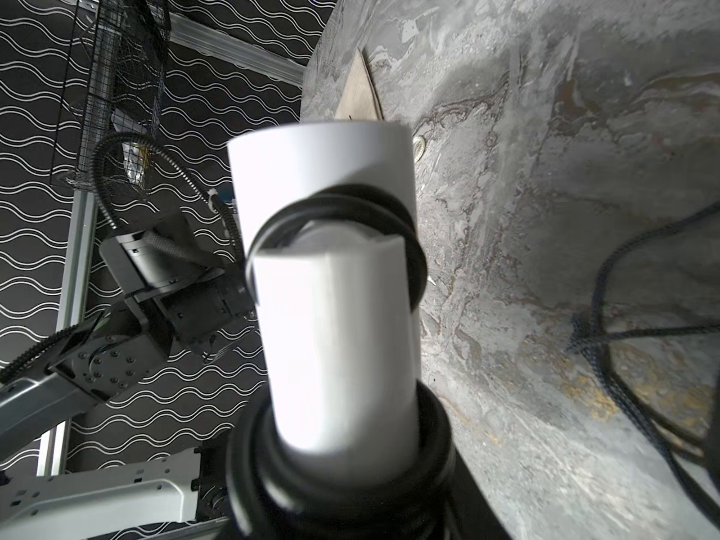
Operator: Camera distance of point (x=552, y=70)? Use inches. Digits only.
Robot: 6.6
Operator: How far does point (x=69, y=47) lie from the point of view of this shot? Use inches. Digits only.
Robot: 23.7
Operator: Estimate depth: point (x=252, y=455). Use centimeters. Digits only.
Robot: 7.1
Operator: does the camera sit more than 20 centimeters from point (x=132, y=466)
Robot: Yep
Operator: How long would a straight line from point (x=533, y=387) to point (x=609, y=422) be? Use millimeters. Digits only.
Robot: 35
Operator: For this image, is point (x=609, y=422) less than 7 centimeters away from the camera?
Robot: Nope
